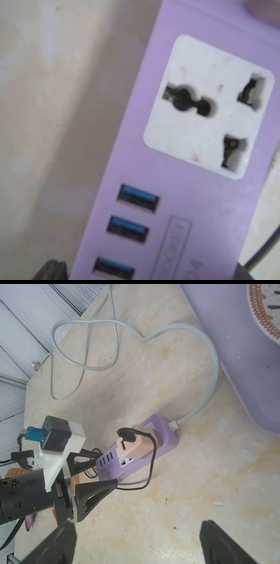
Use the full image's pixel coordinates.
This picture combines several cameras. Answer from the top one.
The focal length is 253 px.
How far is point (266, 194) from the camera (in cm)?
10.4
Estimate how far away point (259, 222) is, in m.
0.104
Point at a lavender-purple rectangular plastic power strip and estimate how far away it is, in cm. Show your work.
Location: (206, 210)
Endpoints: (130, 97), (276, 147)
Size in pixels = sqrt((276 - 130)^2 + (147 - 97)^2) = 154 px
Actual size ≈ 4.6 cm
Depth = focal length * actual size / size in pixels = 253 * 4.6 / 154 = 7.6 cm
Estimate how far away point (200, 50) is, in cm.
7.3
